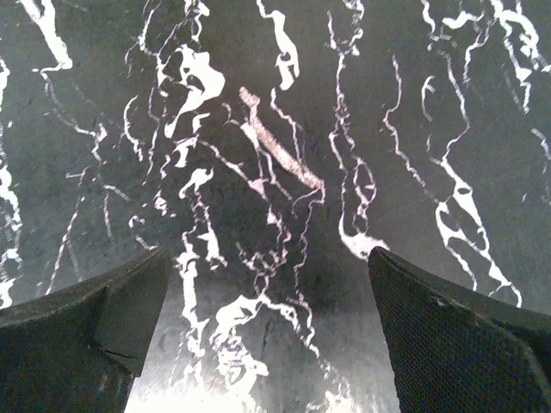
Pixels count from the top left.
What is the depth value of point 442,247?
[A] 12.9 inches [B] 7.4 inches [C] 2.4 inches [D] 4.2 inches
=> [B]
Quick one: depth of point 376,219?
[A] 11.0 inches [B] 16.2 inches [C] 5.1 inches [D] 7.5 inches
=> [D]
From this vantage point, how far off is point 190,391?
[A] 12.6 inches [B] 7.0 inches
=> [B]
Estimate the distance between the camera and point 313,100.
[A] 7.9 inches [B] 5.4 inches
=> [A]
